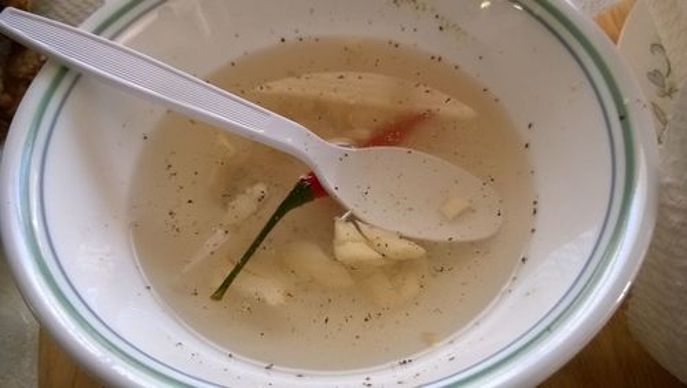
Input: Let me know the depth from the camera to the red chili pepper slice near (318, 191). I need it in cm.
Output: 35.6
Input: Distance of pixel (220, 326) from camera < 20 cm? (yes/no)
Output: no
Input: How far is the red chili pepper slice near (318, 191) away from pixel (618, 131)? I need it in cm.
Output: 8.4
